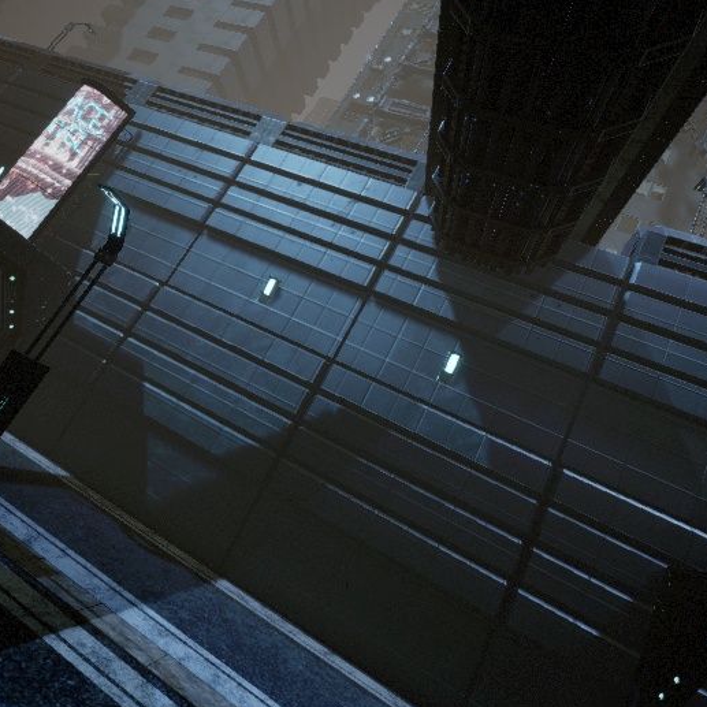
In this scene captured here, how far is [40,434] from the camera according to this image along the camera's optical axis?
470 inches

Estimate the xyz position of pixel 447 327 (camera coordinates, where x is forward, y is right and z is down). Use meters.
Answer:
(12.08, 2.50, -0.69)

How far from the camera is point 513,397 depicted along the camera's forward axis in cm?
1126

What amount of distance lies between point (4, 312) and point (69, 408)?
3.34 meters

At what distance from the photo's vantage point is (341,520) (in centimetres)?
1031

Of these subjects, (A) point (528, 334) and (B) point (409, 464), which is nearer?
(B) point (409, 464)

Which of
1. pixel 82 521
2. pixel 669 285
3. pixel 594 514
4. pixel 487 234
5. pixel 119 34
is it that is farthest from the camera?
pixel 119 34

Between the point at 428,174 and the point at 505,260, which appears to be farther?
the point at 428,174

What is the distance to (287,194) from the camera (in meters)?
13.9

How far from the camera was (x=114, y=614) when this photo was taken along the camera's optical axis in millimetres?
5995

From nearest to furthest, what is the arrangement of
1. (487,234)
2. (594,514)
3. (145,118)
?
1. (594,514)
2. (487,234)
3. (145,118)

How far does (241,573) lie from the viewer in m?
10.2

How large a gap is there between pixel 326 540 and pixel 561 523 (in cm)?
530

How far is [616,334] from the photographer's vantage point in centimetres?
1140

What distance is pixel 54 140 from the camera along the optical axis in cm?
1590

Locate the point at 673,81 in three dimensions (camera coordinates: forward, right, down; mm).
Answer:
(8363, 5680, -4858)

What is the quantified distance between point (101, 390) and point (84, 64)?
49.0 feet

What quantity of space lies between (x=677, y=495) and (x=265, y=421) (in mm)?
9617

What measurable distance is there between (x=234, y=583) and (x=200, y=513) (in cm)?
187

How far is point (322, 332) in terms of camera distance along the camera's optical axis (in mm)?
12329

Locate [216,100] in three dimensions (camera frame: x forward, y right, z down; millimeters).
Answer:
(16661, -5312, -9713)

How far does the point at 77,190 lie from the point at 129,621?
586 inches
